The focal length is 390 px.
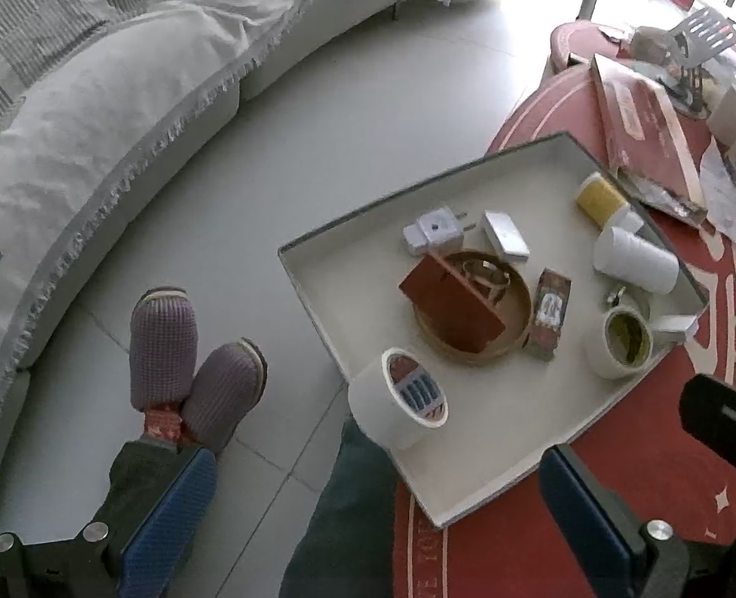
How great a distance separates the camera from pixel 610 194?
276 mm

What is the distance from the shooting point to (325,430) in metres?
0.68

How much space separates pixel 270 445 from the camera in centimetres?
66.7

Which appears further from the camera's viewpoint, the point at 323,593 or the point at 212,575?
the point at 212,575

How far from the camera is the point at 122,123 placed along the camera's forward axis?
53.6 cm

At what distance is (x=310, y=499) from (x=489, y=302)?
55.8 centimetres

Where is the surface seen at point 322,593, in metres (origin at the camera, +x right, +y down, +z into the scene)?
(-0.037, 0.225, 0.232)

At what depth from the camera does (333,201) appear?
2.952 ft

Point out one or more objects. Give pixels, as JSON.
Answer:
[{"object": "shallow white tray", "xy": [467, 494]}, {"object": "white tape roll", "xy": [405, 396]}]

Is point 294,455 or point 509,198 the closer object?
point 509,198

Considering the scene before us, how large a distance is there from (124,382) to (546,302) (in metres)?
0.83

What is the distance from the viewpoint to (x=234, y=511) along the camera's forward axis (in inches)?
24.19

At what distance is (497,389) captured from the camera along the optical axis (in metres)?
0.24

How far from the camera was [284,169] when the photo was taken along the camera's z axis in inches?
37.15

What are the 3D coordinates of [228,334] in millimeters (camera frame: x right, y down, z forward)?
(-290, 69, 764)

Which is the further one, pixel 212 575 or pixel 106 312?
pixel 106 312

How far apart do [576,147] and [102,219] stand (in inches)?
28.91

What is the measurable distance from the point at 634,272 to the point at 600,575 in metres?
0.26
